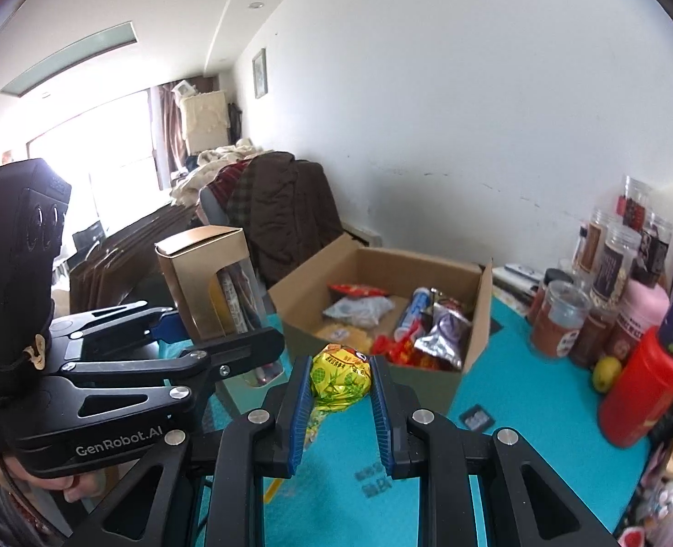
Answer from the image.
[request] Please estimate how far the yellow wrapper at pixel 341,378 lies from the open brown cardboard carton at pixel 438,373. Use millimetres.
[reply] Around 199 mm.
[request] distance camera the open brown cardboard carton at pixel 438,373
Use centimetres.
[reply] Approximately 26.0 cm.
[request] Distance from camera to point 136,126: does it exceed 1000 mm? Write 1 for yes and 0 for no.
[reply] 1
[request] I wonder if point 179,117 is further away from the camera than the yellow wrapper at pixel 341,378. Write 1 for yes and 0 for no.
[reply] 1
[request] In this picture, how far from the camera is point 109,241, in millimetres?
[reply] 813 mm, roughly.
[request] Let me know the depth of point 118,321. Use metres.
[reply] Close to 0.122 m.
